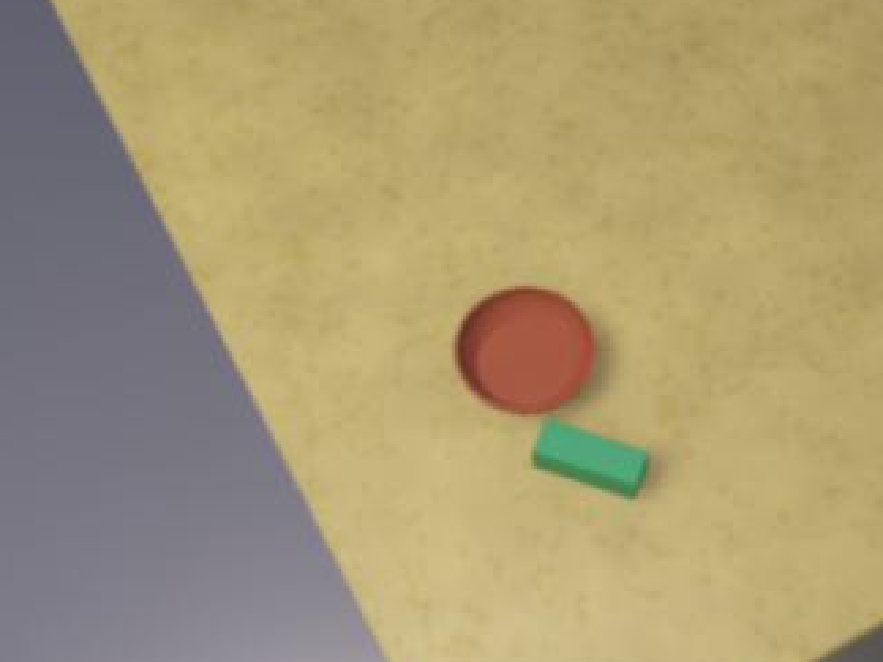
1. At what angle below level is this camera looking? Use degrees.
60
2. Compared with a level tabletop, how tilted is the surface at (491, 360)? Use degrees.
2
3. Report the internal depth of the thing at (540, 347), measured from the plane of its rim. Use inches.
0.7
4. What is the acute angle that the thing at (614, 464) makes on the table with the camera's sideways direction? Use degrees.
22
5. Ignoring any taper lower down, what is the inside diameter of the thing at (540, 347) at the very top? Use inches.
3.1
